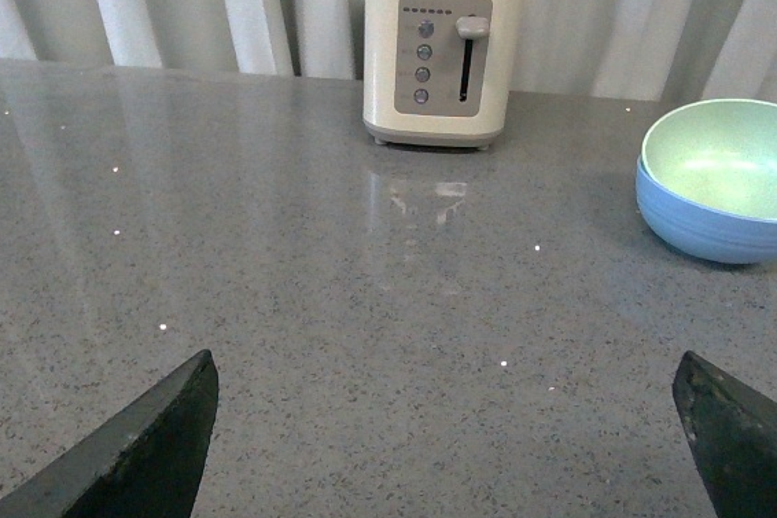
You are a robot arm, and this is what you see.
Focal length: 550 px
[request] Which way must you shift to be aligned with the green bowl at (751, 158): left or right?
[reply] right
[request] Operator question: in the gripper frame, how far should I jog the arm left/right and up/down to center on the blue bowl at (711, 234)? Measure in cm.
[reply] right: 22.2 centimeters, down: 11.2 centimeters
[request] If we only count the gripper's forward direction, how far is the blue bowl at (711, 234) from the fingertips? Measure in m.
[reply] 0.266 meters
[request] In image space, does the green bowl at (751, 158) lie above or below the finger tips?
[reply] above
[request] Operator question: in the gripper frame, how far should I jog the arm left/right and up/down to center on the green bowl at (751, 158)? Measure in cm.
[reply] right: 28.1 centimeters, down: 8.1 centimeters
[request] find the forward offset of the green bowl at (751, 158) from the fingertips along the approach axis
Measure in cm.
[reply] 33.7 centimeters
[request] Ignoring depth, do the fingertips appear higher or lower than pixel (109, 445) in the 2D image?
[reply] higher
